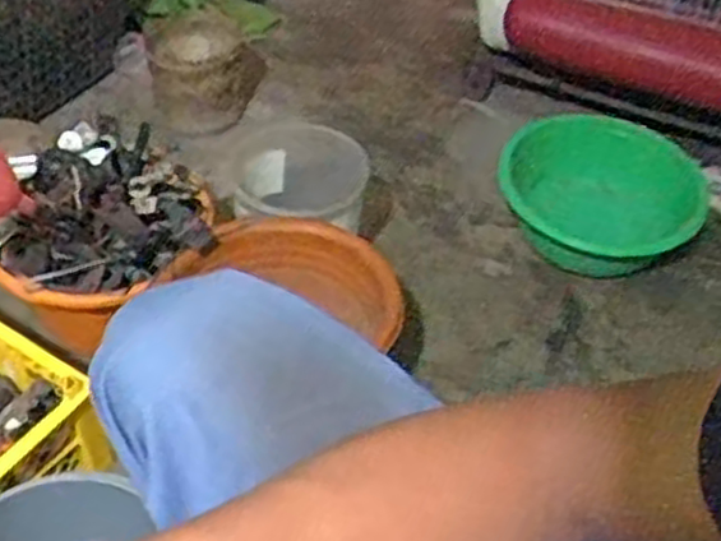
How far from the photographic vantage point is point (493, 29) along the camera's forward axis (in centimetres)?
147.5

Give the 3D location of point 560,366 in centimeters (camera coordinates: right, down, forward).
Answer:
(25.3, 12.2, 113.1)

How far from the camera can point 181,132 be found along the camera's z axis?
1424 mm

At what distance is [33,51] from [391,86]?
569 mm

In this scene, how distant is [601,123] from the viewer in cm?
131.3

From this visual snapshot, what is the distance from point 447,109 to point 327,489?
118.3cm

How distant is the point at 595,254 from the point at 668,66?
396mm

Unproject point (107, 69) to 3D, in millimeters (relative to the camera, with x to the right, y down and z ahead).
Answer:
(-396, -315, 1422)

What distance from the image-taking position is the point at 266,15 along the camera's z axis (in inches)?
64.52

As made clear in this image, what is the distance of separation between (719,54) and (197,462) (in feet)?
3.80

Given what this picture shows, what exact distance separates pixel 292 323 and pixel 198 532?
13.9 cm

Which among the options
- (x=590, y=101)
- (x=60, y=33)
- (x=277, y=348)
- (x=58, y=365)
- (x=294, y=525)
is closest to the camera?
(x=294, y=525)

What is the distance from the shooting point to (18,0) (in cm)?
122.2

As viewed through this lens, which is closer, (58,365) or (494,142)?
(58,365)

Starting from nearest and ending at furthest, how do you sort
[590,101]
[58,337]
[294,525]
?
[294,525], [58,337], [590,101]

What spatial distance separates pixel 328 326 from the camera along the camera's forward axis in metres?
0.50

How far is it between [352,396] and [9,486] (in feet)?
1.70

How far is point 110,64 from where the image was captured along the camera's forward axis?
1.43 metres

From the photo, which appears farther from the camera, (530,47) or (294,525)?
(530,47)

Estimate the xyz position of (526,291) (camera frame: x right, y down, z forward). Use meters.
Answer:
(0.215, 0.027, 1.164)

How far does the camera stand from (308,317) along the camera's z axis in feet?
1.66

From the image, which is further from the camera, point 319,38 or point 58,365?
point 319,38

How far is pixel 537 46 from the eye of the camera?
145.2 centimetres
